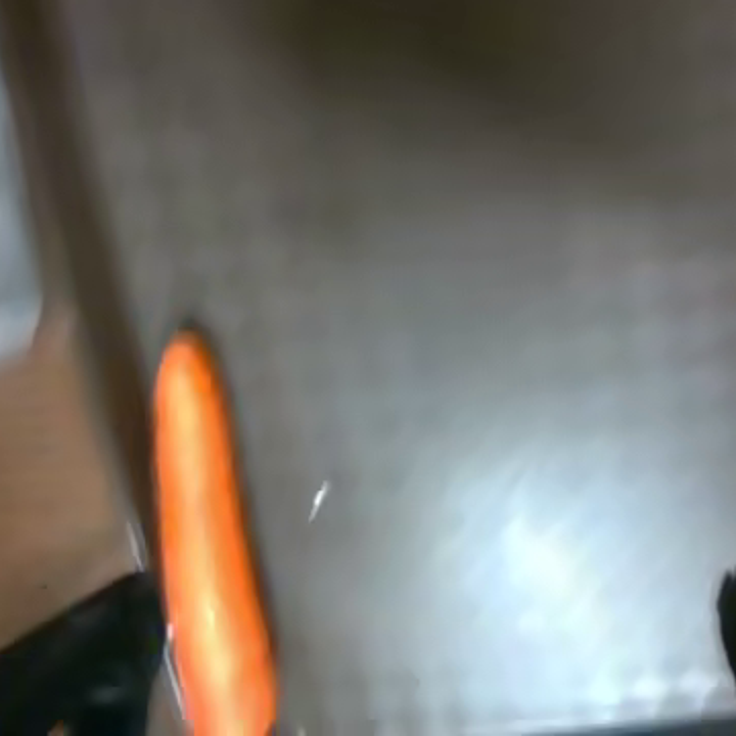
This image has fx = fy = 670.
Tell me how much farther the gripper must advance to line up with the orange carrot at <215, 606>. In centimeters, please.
9.3 cm
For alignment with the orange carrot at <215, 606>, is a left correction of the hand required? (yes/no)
Yes
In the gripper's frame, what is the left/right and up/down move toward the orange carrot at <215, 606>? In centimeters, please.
7.6 cm to the left, 9.6 cm down
